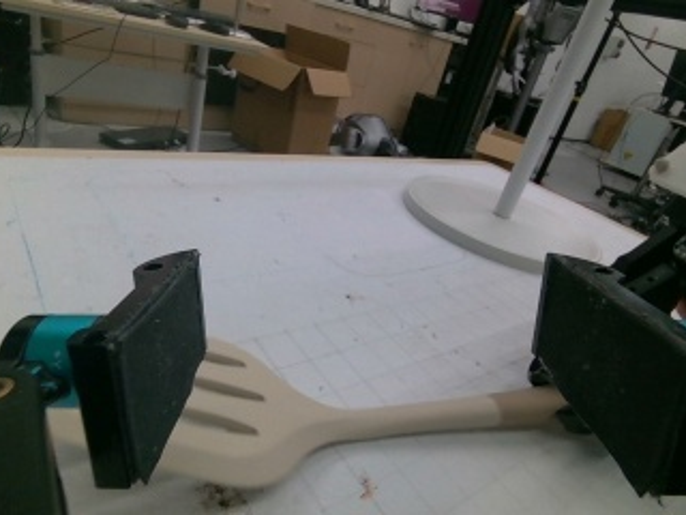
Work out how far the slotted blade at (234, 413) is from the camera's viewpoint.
19.7 cm.
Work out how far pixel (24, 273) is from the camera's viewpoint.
24.7 cm.
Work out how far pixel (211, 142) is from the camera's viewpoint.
252.2 cm.
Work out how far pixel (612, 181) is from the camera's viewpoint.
366.4 cm.
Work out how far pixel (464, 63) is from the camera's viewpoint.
157.2 cm.
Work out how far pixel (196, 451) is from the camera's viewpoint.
17.6 cm.
